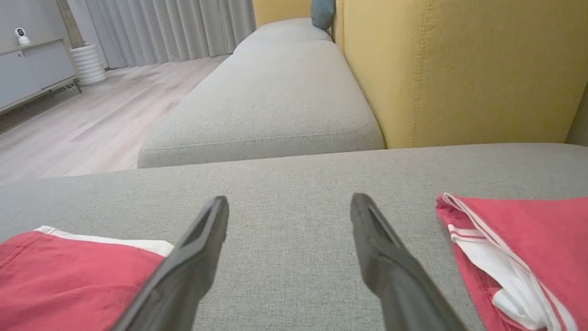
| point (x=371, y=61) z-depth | 79.7 cm |
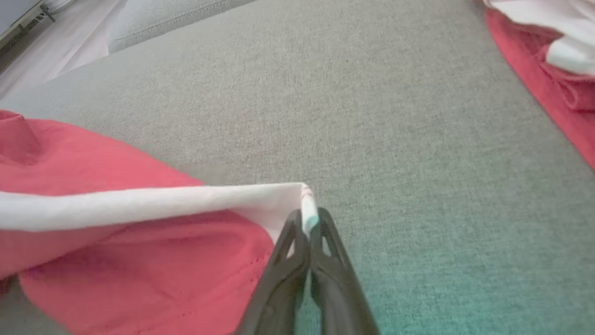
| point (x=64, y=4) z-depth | 284.0 cm |
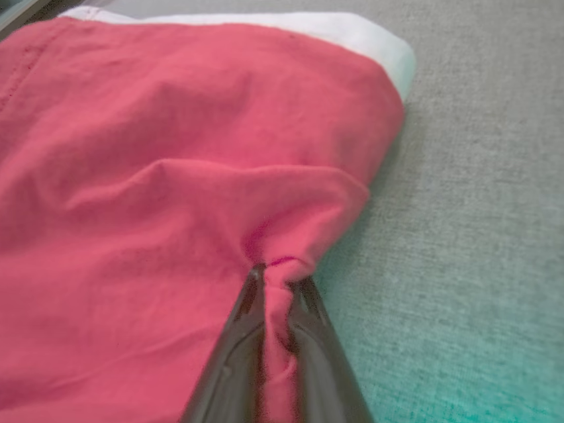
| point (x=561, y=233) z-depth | 8.7 cm |
